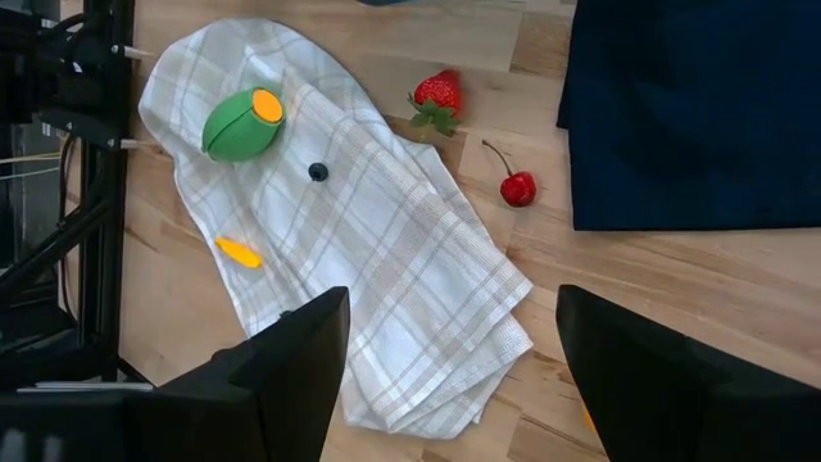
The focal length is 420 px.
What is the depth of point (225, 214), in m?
0.430
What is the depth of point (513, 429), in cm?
30.3
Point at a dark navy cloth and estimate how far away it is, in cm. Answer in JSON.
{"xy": [690, 108], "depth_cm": 22.2}
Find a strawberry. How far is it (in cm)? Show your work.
Position in the image: (434, 100)
Edges: (411, 102), (461, 102)
Span in pixels = 461 - 411 = 50 px
Physical span ~ 3.4 cm
Depth = focal length * physical span / span in pixels = 420 * 3.4 / 50 = 28.6 cm
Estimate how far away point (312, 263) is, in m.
0.358
